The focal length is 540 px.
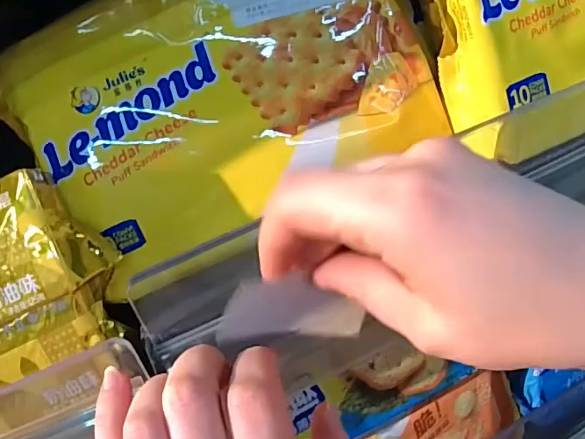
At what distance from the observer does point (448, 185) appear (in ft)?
0.463

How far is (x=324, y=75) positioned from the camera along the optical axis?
0.867 ft

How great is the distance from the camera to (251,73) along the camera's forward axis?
26.1cm

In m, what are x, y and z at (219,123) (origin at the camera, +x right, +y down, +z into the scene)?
(-0.035, -0.047, 0.259)

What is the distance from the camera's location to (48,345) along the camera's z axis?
0.223m

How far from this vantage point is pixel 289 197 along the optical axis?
0.536 feet

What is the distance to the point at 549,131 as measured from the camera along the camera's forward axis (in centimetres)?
25.7

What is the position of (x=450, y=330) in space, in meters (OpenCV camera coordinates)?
(0.047, 0.032, 0.152)

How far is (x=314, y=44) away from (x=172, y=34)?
71 mm

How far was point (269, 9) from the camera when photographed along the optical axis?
25.9 cm

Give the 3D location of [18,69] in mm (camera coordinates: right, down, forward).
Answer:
(-141, -80, 248)

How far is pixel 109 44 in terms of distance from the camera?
25.1 cm

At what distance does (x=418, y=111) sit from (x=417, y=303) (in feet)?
0.452

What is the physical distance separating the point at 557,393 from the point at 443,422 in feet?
0.296

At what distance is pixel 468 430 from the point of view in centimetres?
30.8
